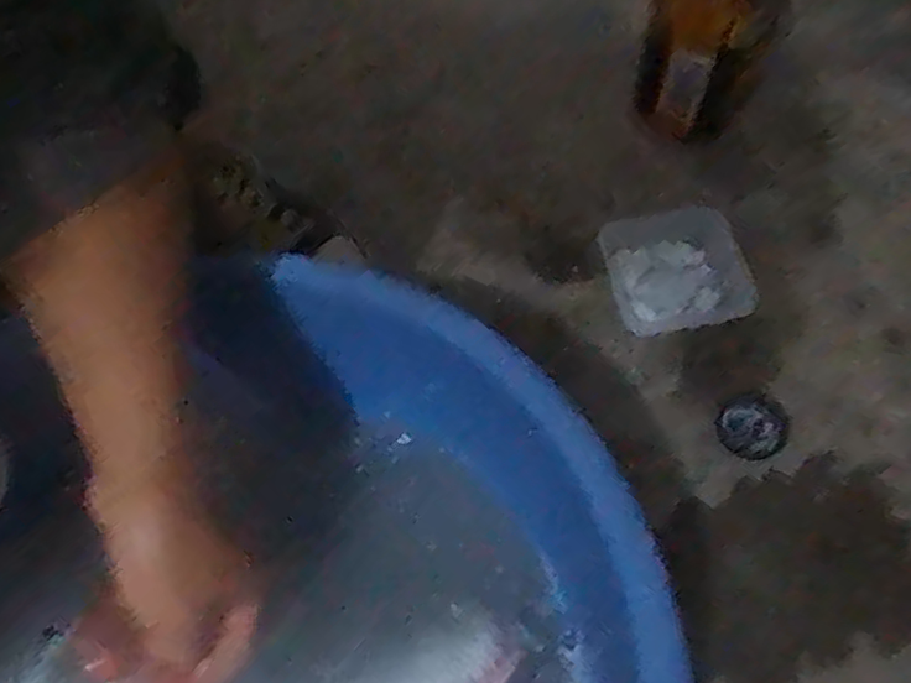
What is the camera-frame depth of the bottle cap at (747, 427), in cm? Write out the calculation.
Edges: (714, 425), (789, 425)
True size across the line of sight ≈ 4.7 cm
Apparent size = 789 - 714 = 75 px
Focal length ≈ 720 px
Distance from the camera = focal length * true size / apparent size = 720 * 4.7 / 75 = 45.1 cm
